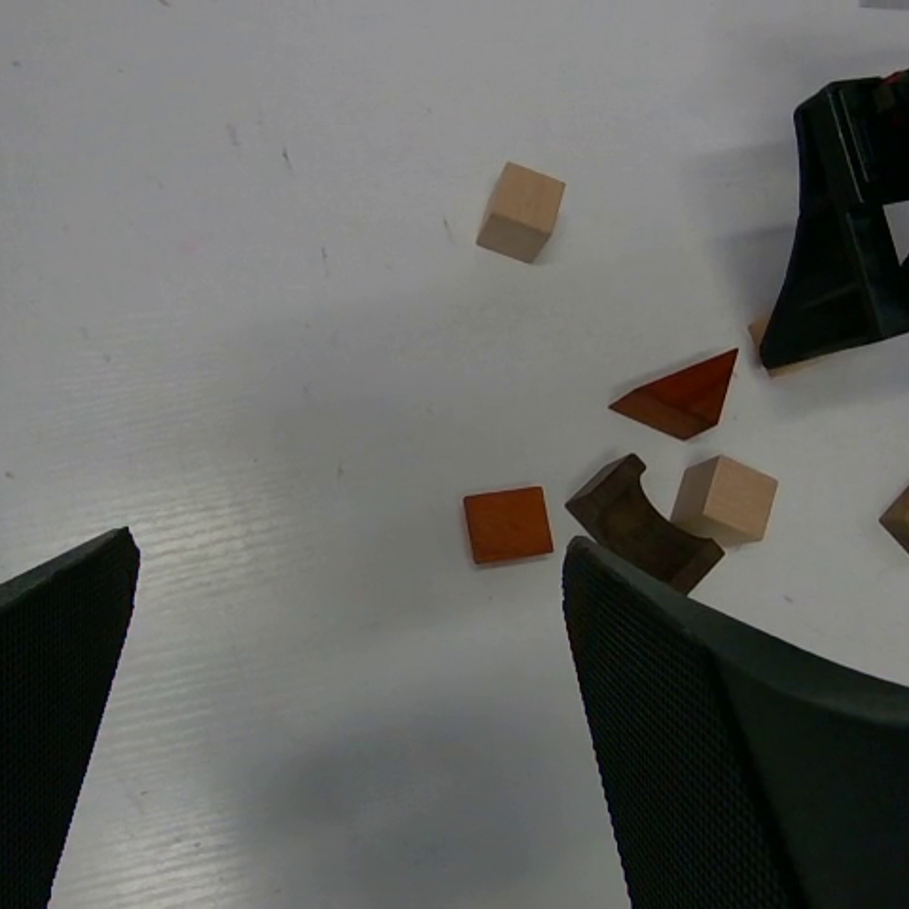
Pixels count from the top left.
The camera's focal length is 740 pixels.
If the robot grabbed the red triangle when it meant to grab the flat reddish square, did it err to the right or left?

Right

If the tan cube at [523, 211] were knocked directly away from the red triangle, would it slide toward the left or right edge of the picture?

Left

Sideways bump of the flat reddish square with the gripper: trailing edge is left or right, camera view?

Left

